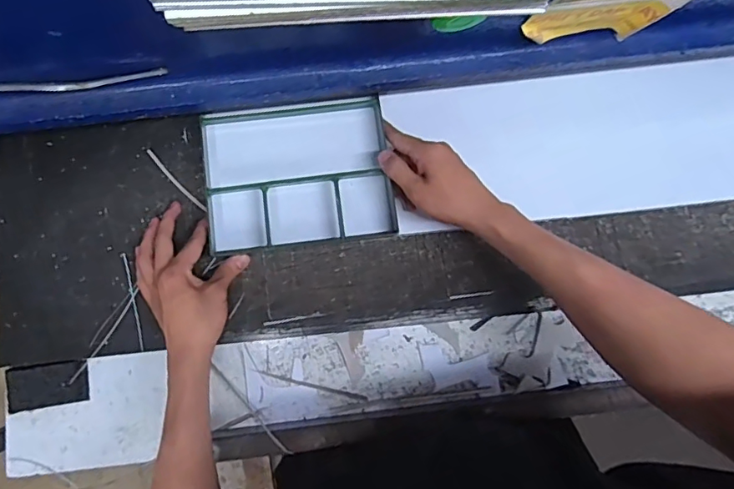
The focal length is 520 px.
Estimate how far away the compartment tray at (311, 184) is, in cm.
59.7
